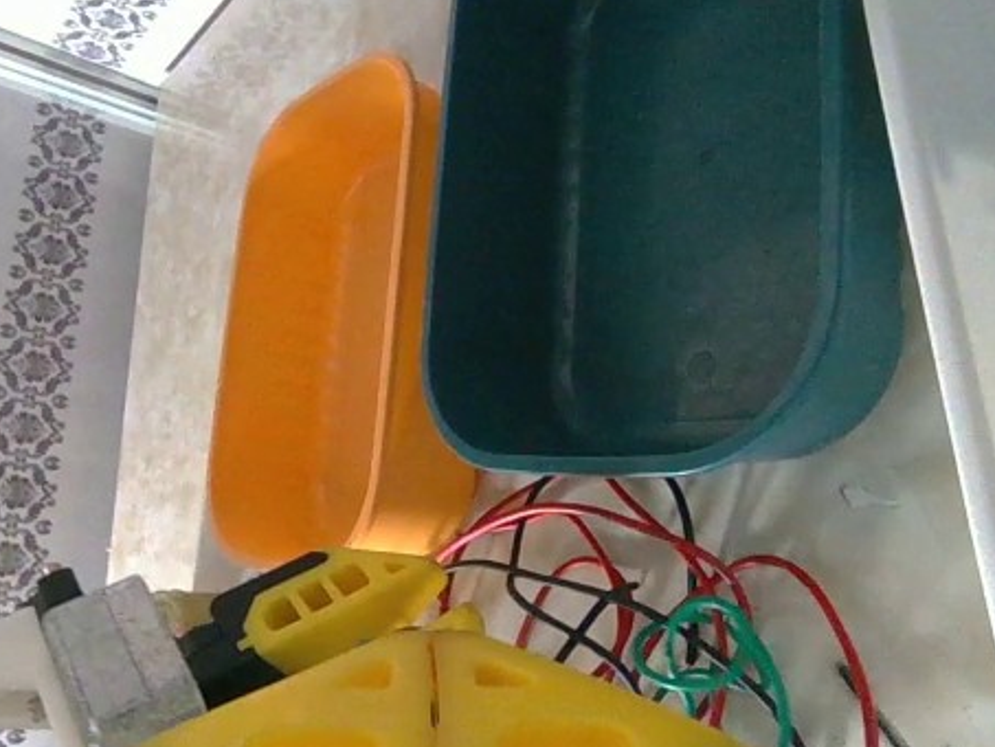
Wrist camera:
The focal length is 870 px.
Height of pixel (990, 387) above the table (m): 0.064
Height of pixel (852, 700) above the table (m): 0.000
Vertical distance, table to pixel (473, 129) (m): 0.053
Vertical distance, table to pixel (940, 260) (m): 0.067
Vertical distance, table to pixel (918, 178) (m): 0.068
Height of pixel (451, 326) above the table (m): 0.056
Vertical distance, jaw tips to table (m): 0.199
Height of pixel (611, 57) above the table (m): 0.000
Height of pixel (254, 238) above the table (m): 0.059
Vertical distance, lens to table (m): 0.261
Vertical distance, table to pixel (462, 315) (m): 0.052
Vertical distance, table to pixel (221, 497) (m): 0.062
